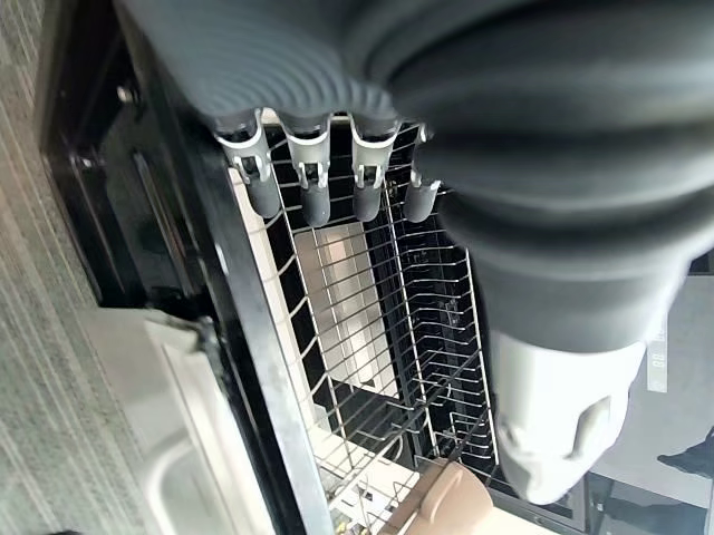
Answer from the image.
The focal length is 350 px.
Q1. quick q: the point at column 192, row 71 under 10 centimeters from the cam?
A. Yes B. No
A1. A. Yes

Q2. I need to know: is the point at column 690, row 394 nearer the camera than the point at column 465, row 360 is?
A. Yes B. No
A2. A. Yes

Q3. What's the distance to the point at column 23, row 243 from the camera position?
A. 50 centimeters B. 12 centimeters C. 24 centimeters
A3. A. 50 centimeters

